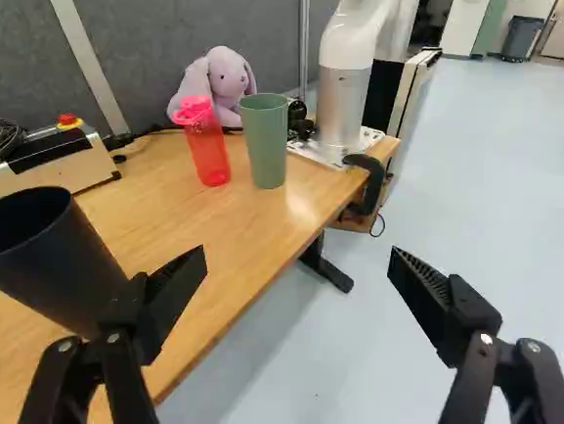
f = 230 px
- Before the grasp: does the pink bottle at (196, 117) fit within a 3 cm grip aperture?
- no
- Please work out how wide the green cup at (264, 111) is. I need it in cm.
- 6.9 cm
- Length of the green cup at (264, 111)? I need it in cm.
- 17.6 cm
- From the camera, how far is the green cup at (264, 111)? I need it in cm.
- 37.0 cm
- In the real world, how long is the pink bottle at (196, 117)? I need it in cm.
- 16.9 cm
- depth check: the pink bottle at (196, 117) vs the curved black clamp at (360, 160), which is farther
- the curved black clamp
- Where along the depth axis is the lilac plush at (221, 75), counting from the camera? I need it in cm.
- 57.3 cm
